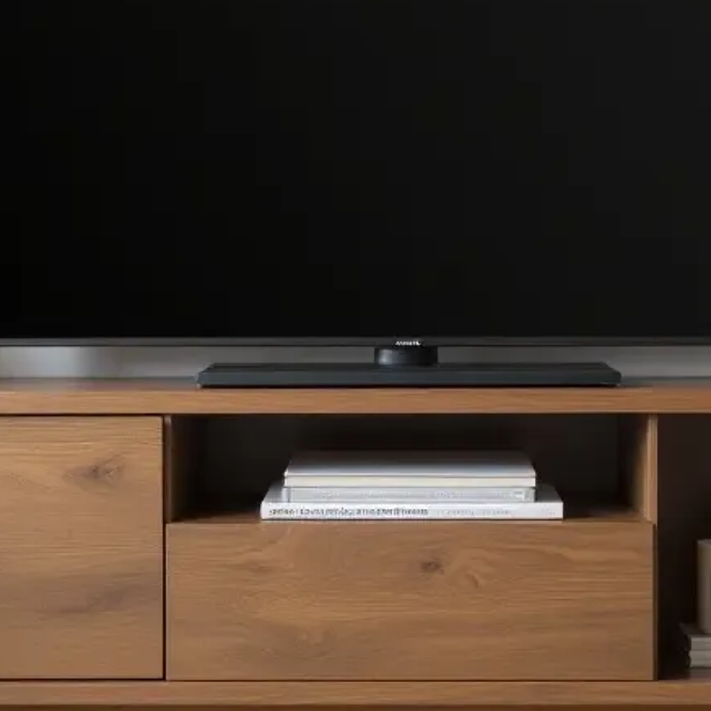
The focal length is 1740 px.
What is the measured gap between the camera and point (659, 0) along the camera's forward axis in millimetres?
2645

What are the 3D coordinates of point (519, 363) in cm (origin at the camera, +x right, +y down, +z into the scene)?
(27, 1, 280)

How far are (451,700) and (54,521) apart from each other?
62 cm

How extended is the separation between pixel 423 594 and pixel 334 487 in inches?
7.8

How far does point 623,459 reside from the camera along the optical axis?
2.75 m

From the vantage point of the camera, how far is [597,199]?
267 centimetres

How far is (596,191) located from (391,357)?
407 millimetres

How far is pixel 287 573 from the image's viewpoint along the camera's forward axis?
2479 mm

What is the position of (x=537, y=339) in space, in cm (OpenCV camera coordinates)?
(28, -3, 267)

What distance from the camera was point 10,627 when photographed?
2.49 meters

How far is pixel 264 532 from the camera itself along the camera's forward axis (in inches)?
97.7

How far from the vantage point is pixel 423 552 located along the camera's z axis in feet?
8.12

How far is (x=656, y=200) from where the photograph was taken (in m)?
2.67

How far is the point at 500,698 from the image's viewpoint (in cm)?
248

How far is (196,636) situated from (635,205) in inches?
36.5

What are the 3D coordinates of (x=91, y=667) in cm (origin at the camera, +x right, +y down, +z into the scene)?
(-37, 44, 250)

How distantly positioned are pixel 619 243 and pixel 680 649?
0.63 metres

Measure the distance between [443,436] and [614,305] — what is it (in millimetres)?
377
